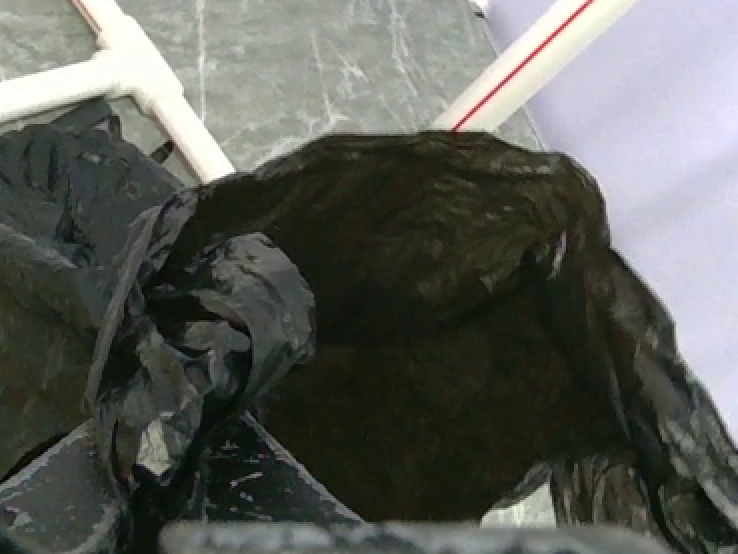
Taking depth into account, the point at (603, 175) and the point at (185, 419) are 85 cm apart.
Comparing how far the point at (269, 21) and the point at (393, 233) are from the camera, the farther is the point at (269, 21).
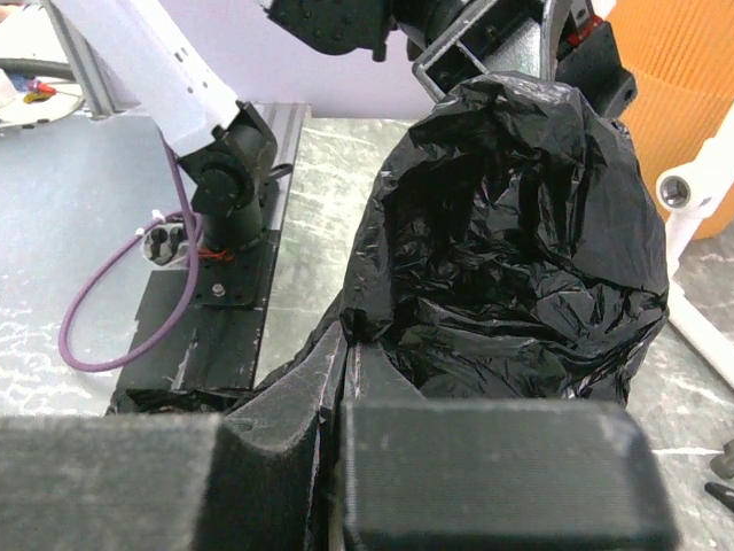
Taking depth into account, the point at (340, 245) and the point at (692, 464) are 39 cm apart.
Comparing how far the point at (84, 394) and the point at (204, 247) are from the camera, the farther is the point at (204, 247).
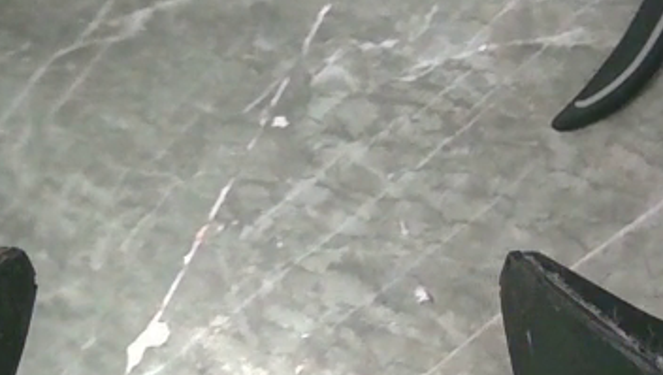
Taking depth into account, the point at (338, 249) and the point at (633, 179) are 13 cm apart.
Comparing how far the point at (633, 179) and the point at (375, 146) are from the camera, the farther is the point at (375, 146).
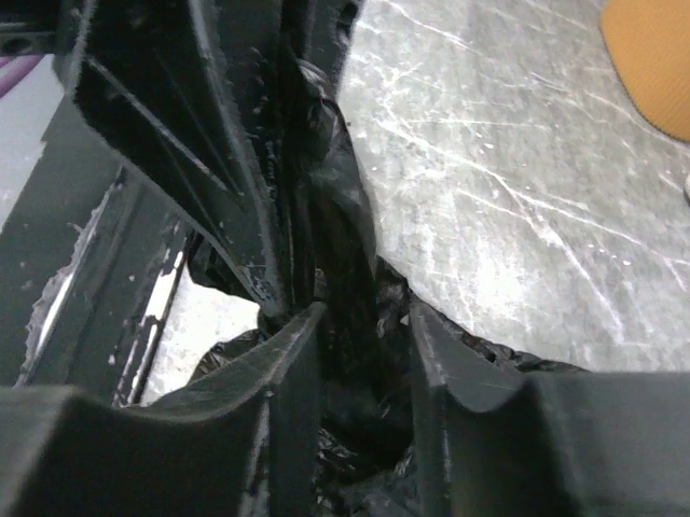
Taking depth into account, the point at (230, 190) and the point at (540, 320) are 27 cm apart.
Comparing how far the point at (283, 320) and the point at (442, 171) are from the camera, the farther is the point at (442, 171).
